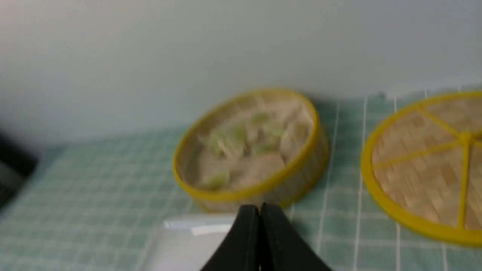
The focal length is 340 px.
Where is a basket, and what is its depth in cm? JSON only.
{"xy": [283, 187], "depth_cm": 48.4}
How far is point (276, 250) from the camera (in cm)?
8.4
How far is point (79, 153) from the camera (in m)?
0.891
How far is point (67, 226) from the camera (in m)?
0.682
